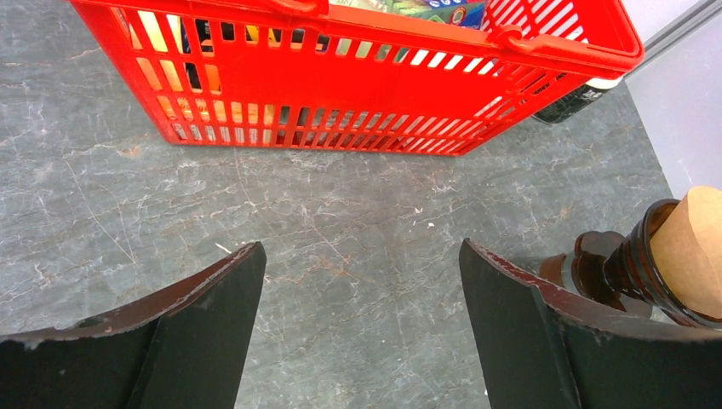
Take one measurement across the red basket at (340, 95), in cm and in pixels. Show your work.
True size ≈ 41.5 cm
Edges: (123, 77), (621, 77)
Size in pixels = 621 − 123 = 498 px
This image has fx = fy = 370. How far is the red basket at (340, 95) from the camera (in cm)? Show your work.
Distance from the camera = focal length × true size ÷ size in pixels = 370 × 41.5 ÷ 498 = 30.8 cm
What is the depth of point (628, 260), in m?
0.303
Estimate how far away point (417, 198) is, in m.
0.479
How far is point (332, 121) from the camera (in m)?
0.384
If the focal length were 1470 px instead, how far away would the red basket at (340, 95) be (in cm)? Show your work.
Distance from the camera = focal length × true size ÷ size in pixels = 1470 × 41.5 ÷ 498 = 122.5 cm
